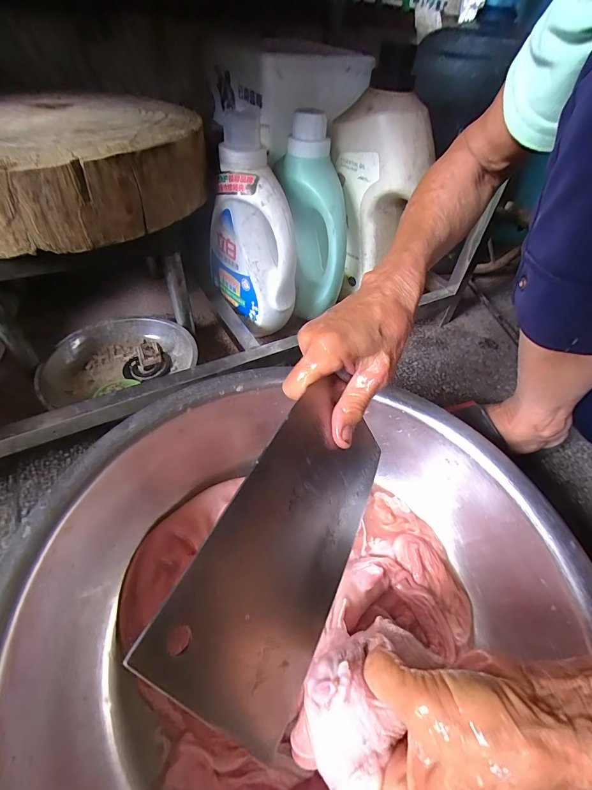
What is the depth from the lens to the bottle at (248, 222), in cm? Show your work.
Edges: (257, 109), (255, 335)
Physical size across the view ≈ 32.9 cm
Size in the image = √((257 − 255)² + (335 − 109)²) = 226 px
Focal length ≈ 350 px
Distance from the camera = focal length × physical size ÷ size in the image = 350 × 32.9 ÷ 226 = 51.0 cm
